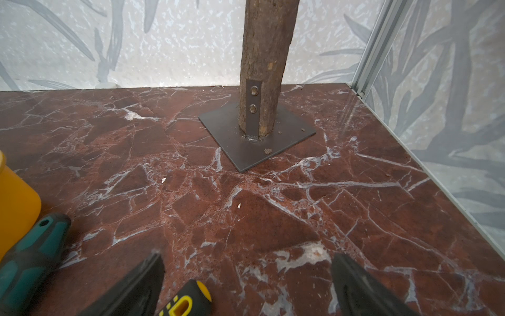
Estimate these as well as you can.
How far is the black-and-yellow handle near (188, 301) from me, looking through this camera, in cm? Leave out the unit.
Answer:
12.5
which direction should the robot hand go, and how much, to face the black-and-yellow handle near (188, 301) straight on
(Unit: cm)
Answer:
left 4.1, then down 5.1
